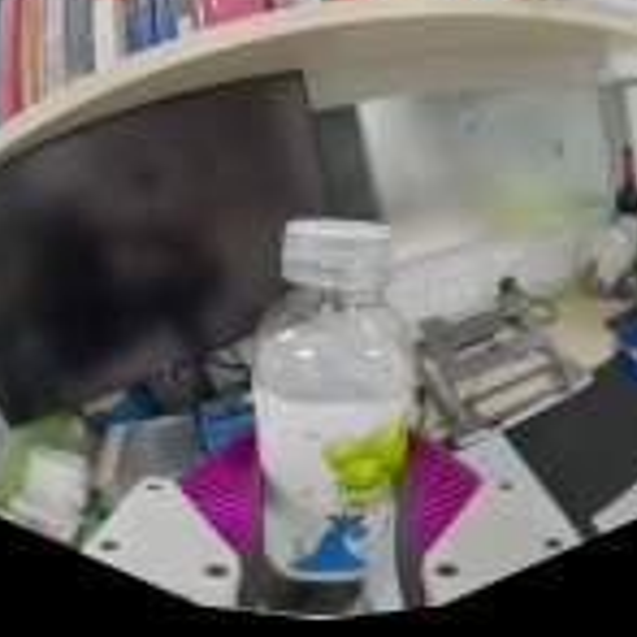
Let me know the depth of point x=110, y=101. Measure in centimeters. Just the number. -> 27.8
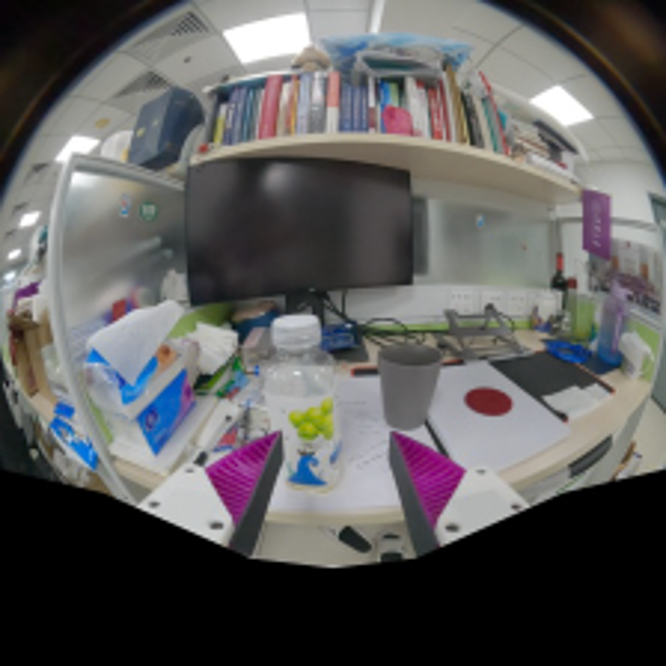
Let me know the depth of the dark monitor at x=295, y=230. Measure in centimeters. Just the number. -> 51.9
